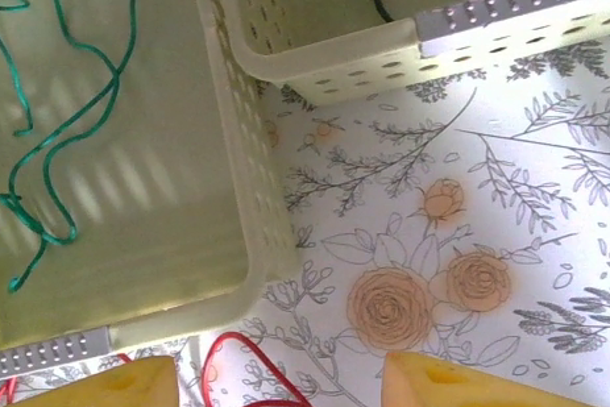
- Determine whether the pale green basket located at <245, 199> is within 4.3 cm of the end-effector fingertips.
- no
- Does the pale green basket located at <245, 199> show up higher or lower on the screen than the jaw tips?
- higher
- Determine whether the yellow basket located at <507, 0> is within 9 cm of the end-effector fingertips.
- no
